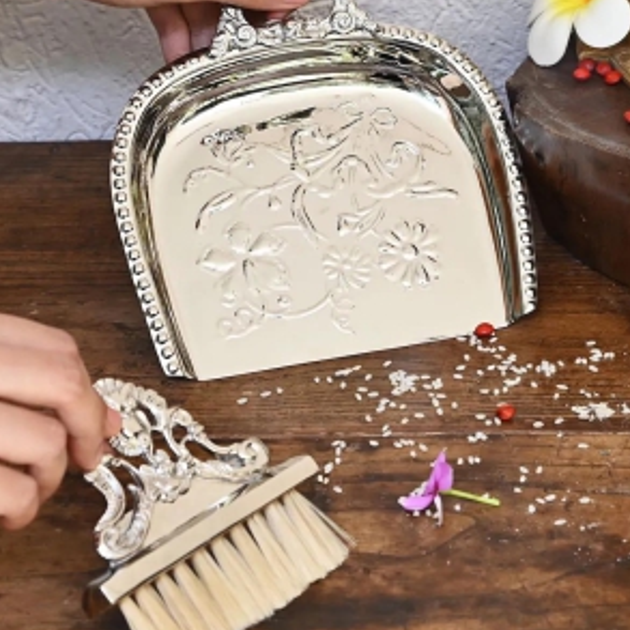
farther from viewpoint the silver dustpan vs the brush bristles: the silver dustpan
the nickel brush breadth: 10.7 cm
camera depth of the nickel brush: 81.2 cm
